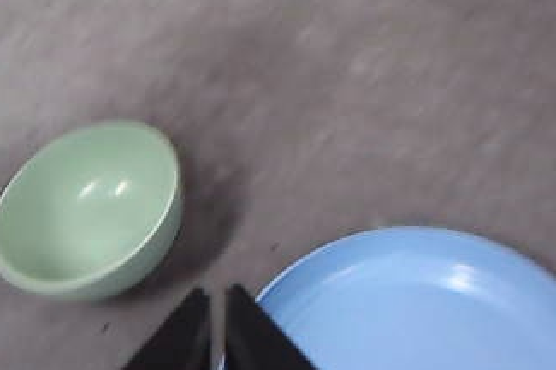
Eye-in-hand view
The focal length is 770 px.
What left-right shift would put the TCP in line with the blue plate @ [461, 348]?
Just about 13.4 centimetres right.

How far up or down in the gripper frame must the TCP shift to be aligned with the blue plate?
The blue plate is 19.2 centimetres down.

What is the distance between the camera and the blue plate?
Maybe 42.1 centimetres.

